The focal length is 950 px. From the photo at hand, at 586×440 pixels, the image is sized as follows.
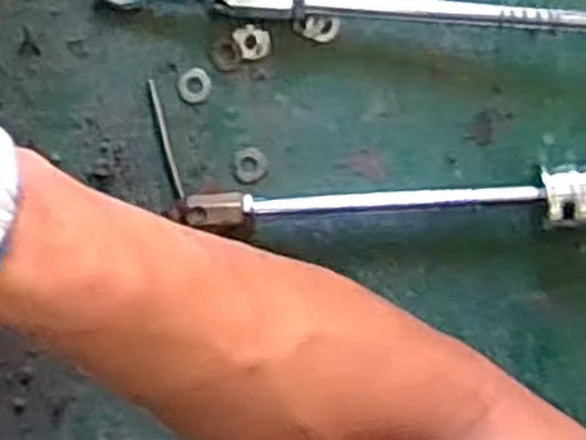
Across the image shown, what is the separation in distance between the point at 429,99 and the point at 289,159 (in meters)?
0.108

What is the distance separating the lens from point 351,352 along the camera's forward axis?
0.358m

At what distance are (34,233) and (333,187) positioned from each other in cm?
41.5

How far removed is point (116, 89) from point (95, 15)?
0.180 feet

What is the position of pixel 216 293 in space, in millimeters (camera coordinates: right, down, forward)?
(-26, 25, 326)

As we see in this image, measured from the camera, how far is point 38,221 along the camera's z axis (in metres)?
0.287

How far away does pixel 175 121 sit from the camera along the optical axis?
67.7cm

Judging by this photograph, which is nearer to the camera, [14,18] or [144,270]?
[144,270]

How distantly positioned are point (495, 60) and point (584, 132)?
8.0 centimetres

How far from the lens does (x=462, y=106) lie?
67.3cm

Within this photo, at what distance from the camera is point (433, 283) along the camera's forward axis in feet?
2.229

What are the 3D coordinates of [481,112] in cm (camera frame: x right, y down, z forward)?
(13.2, -7.6, 67.2)

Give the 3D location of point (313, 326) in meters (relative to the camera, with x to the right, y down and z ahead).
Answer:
(0.007, 0.039, 0.352)

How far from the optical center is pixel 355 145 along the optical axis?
68.1 centimetres

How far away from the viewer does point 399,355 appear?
369 millimetres

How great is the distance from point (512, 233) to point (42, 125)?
0.345m

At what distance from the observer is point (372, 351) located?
36.3cm

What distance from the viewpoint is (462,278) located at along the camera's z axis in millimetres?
676

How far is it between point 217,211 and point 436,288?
0.164 meters
